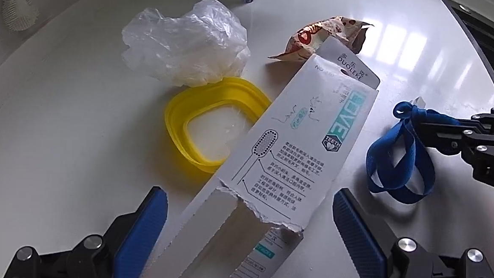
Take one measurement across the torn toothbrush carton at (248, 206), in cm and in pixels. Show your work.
Real size ≈ 5.3 cm
Edge pixels: (212, 175), (296, 246)
Size in pixels = √((296 - 212)² + (246 - 175)²) = 110 px
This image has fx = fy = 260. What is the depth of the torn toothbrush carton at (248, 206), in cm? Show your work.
Depth = focal length · real size / size in pixels = 260 · 5.3 / 110 = 12.5 cm
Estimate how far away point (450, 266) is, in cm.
6.1
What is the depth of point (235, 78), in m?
0.198
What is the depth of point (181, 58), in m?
0.117
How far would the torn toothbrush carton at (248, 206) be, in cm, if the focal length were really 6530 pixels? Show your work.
Depth = focal length · real size / size in pixels = 6530 · 5.3 / 110 = 314.6 cm
